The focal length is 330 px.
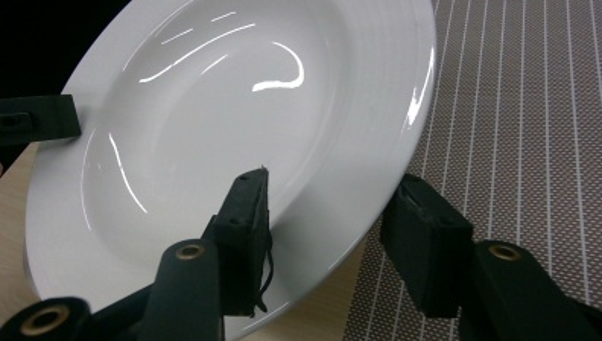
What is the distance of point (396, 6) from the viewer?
0.105 meters

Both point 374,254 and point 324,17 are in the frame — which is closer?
point 324,17

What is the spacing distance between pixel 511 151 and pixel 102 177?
0.756 ft

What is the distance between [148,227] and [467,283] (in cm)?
14.2

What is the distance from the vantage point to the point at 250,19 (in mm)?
182

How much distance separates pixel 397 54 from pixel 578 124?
156 millimetres

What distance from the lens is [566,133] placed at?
186 mm

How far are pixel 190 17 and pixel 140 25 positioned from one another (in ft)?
0.110

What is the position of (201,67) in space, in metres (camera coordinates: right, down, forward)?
(-0.058, -0.060, 0.192)

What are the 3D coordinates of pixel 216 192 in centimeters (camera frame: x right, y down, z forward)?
(-4.0, 1.1, 15.7)

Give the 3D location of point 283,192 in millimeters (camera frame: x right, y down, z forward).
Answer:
(-6, 8, 114)

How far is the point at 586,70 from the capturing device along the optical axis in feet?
0.668

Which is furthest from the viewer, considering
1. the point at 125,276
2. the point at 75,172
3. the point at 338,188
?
the point at 75,172

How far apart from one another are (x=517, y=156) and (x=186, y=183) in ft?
0.606

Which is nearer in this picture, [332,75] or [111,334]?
[111,334]

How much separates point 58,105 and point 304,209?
158 millimetres

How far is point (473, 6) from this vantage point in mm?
272

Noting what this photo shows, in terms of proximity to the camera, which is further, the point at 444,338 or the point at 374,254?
the point at 374,254

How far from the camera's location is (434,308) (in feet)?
0.243

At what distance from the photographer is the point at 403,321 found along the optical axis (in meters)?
0.165

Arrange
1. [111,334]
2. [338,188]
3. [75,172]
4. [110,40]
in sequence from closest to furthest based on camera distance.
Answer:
[111,334] < [338,188] < [75,172] < [110,40]

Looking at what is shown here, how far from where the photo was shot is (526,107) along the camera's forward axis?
0.672 feet

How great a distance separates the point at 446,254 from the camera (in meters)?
0.070
